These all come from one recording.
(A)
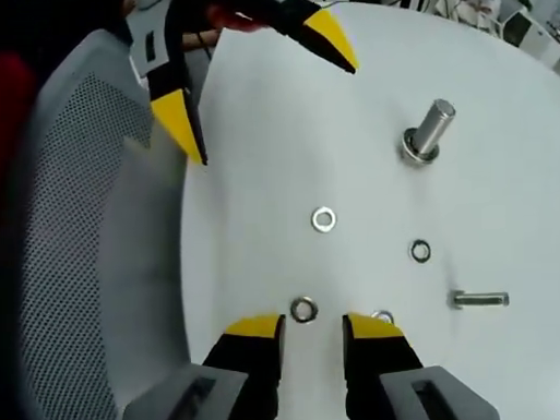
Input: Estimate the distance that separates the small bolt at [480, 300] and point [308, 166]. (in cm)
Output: Approximately 16.7 centimetres
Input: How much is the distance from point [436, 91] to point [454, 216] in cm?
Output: Approximately 16.2 centimetres
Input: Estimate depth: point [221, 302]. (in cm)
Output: Approximately 16.2 centimetres
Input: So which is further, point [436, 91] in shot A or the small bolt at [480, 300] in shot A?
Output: Point [436, 91] in shot A
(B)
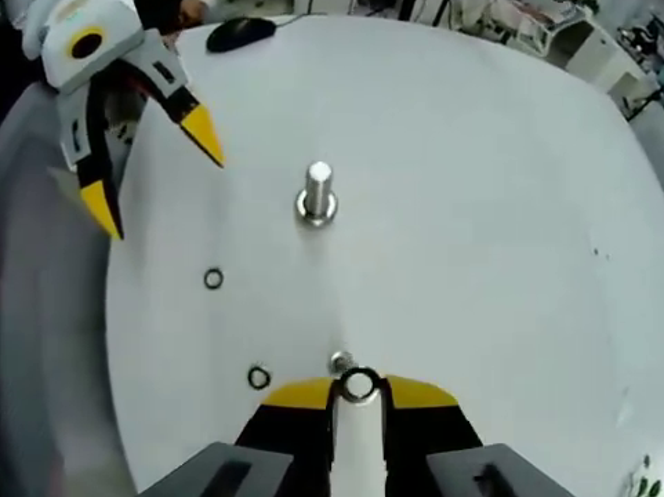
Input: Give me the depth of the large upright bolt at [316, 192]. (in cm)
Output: Approximately 21.0 centimetres
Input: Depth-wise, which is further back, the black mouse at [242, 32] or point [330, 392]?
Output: The black mouse at [242, 32]
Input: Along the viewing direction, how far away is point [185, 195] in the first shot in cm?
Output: Approximately 19.7 centimetres
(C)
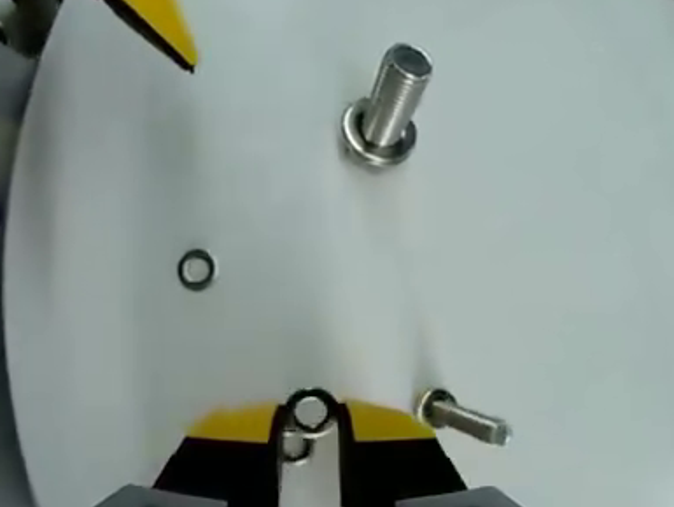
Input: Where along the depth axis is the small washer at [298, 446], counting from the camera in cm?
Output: Approximately 14.8 centimetres
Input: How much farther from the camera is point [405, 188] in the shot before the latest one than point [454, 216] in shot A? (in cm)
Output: 12.5 centimetres
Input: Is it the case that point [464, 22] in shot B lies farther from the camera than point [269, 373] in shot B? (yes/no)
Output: Yes
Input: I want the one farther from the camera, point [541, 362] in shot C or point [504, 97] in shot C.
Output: Point [504, 97] in shot C
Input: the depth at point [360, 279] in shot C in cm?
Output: Approximately 16.9 centimetres
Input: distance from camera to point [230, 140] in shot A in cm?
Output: Approximately 21.0 centimetres
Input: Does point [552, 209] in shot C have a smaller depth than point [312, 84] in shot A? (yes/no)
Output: Yes
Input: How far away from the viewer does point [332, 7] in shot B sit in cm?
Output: Approximately 145.0 centimetres
